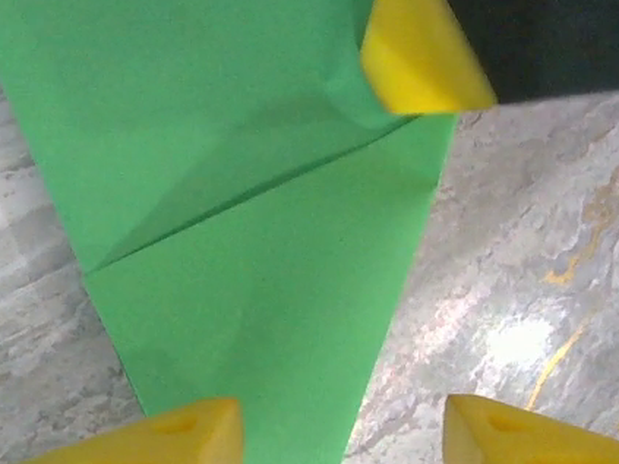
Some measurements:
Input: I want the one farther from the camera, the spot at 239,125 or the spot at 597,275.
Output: spot at 597,275
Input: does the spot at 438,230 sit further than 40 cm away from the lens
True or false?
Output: False.
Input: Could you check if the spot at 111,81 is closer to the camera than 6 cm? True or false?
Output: False.
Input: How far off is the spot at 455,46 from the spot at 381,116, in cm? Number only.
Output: 4.4
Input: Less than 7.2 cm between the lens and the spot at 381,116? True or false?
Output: False.
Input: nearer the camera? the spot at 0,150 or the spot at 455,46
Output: spot at 455,46
